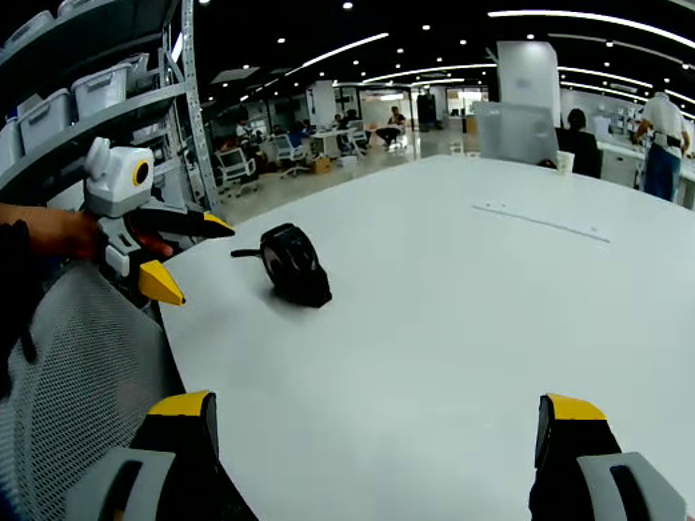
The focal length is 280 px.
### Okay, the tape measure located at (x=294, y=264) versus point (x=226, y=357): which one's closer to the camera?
point (x=226, y=357)

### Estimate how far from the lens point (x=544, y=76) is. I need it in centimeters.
315.0 centimeters

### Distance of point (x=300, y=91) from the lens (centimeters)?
487.2 centimeters

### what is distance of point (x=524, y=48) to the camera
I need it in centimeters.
310.7 centimeters

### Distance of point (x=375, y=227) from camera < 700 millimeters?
yes

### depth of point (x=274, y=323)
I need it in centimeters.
30.9 centimeters

